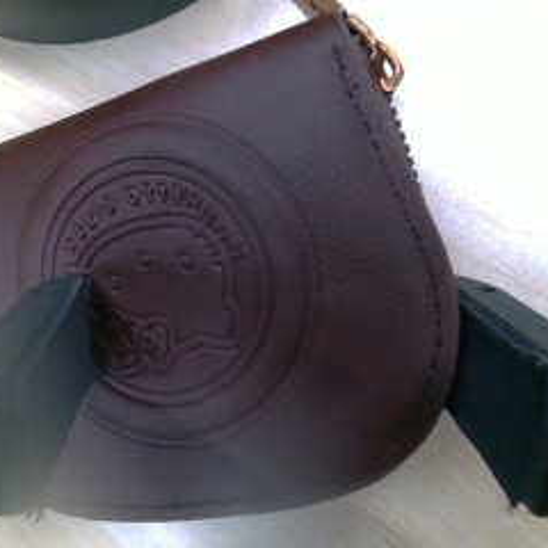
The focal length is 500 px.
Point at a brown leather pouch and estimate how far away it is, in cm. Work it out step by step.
Pixel: (220, 190)
Edges: (118, 98), (277, 507)
Span in pixels = sqrt((277 - 118)^2 + (507 - 98)^2) = 439 px
Physical span ≈ 8.4 cm
Distance from the camera = focal length * physical span / span in pixels = 500 * 8.4 / 439 = 9.6 cm
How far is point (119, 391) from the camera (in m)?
0.100
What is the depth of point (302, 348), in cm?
8.9
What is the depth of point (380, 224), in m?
0.082
